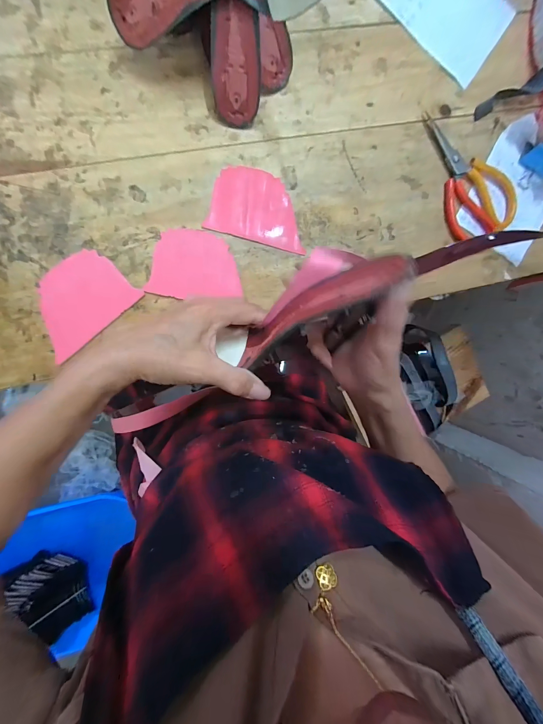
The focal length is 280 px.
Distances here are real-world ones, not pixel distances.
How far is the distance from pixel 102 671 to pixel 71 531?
1283 mm

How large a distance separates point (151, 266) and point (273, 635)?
373 mm

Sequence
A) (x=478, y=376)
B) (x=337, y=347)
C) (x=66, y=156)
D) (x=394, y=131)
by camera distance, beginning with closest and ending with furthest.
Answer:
(x=337, y=347) → (x=66, y=156) → (x=394, y=131) → (x=478, y=376)

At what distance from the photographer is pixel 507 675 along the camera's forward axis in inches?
5.49

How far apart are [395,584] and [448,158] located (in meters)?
0.512

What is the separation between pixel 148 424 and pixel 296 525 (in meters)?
0.330

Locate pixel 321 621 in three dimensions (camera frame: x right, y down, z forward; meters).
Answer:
(0.032, 0.166, 0.178)

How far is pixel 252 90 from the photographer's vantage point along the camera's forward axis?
32.8 cm

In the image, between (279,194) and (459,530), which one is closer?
(459,530)

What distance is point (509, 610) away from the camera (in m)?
0.159

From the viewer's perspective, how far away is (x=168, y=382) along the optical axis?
219 mm

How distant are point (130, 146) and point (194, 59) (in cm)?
13.2

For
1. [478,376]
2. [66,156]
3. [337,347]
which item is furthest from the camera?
[478,376]

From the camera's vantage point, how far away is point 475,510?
0.916ft

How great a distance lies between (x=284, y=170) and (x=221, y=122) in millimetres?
96

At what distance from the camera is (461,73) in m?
0.398

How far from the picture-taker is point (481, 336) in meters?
0.870

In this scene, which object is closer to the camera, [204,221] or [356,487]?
[356,487]

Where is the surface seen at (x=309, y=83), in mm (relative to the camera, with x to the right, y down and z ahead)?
(49, -363, 361)

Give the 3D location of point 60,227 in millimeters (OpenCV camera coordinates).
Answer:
(-254, -162, 333)

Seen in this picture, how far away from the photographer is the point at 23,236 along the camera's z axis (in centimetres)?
33.0

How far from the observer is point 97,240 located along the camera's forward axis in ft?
1.120

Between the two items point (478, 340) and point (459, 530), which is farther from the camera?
point (478, 340)
